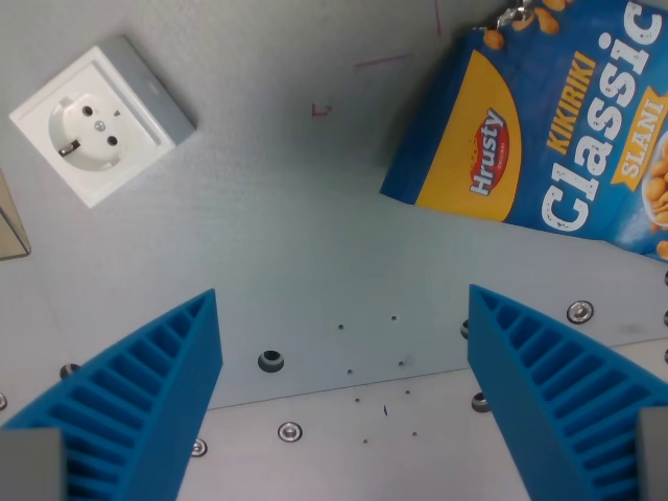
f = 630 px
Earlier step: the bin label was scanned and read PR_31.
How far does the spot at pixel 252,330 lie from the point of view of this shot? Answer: about 16.9 in
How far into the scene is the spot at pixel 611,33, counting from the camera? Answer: about 12.9 in
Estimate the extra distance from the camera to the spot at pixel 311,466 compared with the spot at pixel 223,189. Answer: about 3.6 in
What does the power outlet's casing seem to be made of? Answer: It seems to be made of hard plastic.
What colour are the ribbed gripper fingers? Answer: The gripper fingers are blue.
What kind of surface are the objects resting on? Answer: They are resting on a flat, grey work surface with holes and screws in it.
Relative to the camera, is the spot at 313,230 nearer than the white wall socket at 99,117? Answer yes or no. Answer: no
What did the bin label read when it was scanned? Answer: The bin label read PR_31.
